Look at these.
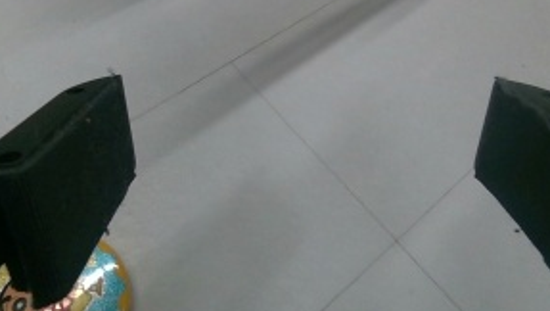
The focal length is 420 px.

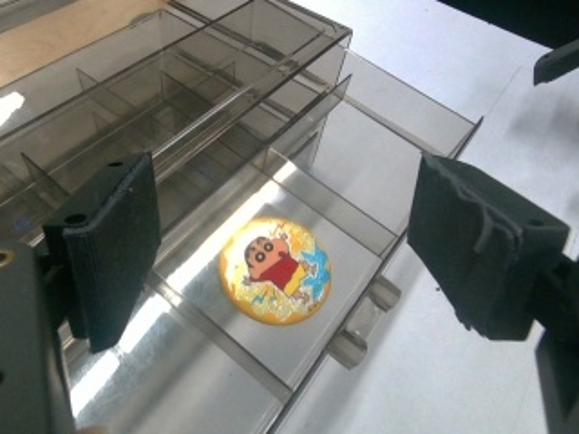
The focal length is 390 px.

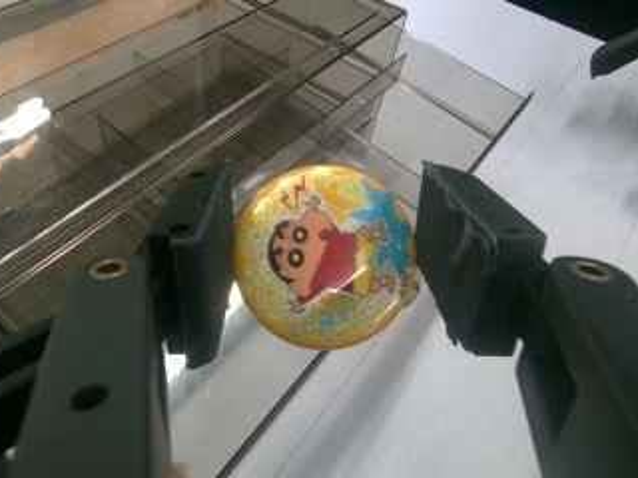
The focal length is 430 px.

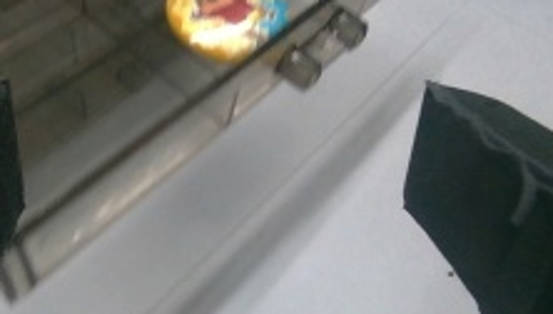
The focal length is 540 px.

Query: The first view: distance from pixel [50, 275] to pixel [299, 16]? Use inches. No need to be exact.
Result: 6
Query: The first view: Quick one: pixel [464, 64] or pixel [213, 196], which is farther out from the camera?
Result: pixel [464, 64]
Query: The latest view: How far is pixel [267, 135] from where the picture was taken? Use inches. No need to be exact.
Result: 10
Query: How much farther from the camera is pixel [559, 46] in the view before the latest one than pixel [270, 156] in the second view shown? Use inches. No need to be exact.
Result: 10
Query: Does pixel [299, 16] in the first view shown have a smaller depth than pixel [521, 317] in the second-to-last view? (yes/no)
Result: no
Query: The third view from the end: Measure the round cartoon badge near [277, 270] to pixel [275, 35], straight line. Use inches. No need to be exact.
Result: 5
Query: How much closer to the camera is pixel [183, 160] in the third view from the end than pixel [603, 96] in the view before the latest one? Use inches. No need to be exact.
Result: 10
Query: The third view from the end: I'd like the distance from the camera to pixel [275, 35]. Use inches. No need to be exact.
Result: 9
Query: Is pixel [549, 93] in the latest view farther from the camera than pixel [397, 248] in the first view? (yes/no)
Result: yes
